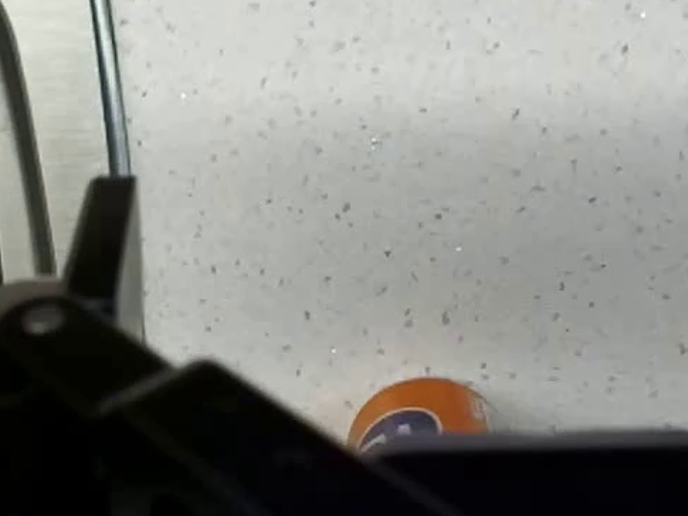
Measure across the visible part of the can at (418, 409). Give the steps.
Real size ≈ 4.8 cm
Endpoints: (352, 419), (485, 400)
Apparent size = sqrt((485 - 352)^2 + (419 - 400)^2) = 134 px
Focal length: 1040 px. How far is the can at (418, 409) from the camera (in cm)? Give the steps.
Distance from the camera = focal length * real size / apparent size = 1040 * 4.8 / 134 = 37.3 cm
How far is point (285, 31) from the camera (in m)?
0.35
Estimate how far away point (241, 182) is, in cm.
36.4
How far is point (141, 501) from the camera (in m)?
0.10
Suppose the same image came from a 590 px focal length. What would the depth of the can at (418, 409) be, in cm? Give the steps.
Distance from the camera = focal length * real size / apparent size = 590 * 4.8 / 134 = 21.1 cm
